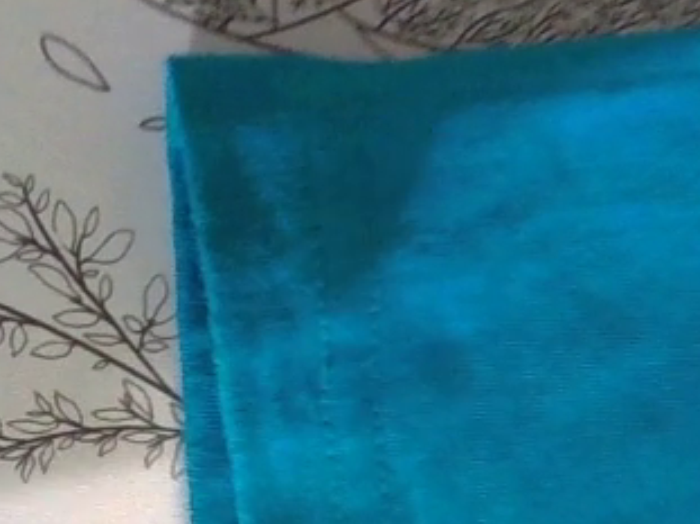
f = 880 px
If I'm looking through this camera, how far away is the surface at column 178, row 212? Roughly is fine. Don't use digits.
ten centimetres
If I'm looking through this camera, how far away is the surface at column 75, row 241? Roughly is fine. Don't use digits.
ten centimetres
If I'm looking through this camera, how far away is the stitched hem at column 302, row 430? Roughly is fine. Don't use digits.
eleven centimetres
If I'm looking through this camera, how far away is the surface at column 660, row 385? Roughly is fine. Don't use digits.
twelve centimetres
If I'm looking through this camera, how far away is the surface at column 356, row 419? Roughly is fine. Don't use digits.
eleven centimetres
If I'm looking through this camera, how far away is the surface at column 363, row 428? Roughly is fine. Don't use digits.
eleven centimetres
Can you tell how far the surface at column 176, row 57 is from the camera? Roughly is fine. Don't use digits.
ten centimetres
